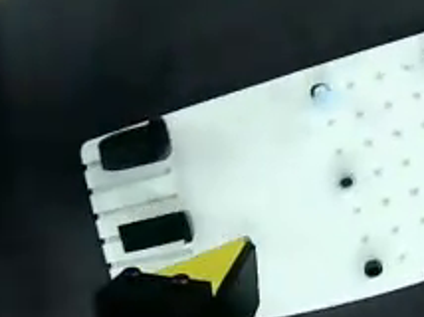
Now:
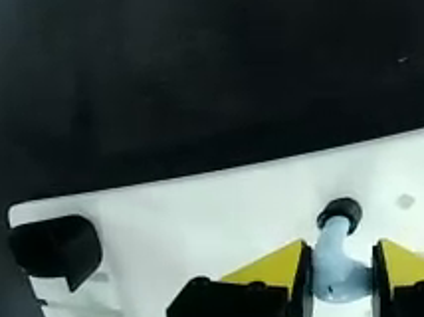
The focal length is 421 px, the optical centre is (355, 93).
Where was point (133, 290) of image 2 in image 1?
[188, 174]
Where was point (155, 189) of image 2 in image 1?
[216, 99]
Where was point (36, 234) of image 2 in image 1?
[128, 135]
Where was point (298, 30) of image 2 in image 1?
[296, 16]
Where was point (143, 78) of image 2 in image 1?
[208, 44]
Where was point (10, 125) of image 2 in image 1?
[90, 88]
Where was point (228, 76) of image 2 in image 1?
[260, 39]
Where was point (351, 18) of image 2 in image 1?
[321, 9]
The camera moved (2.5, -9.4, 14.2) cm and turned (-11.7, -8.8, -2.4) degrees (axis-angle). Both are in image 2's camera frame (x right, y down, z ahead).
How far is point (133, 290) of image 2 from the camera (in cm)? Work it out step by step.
Match in image 1: (188, 174)
Lens distortion: too large to triangulate
Depth by eye ~ 15.1 cm
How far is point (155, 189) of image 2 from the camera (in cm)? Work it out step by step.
Match in image 1: (216, 99)
Lens distortion: too large to triangulate
Depth by eye ~ 14.5 cm
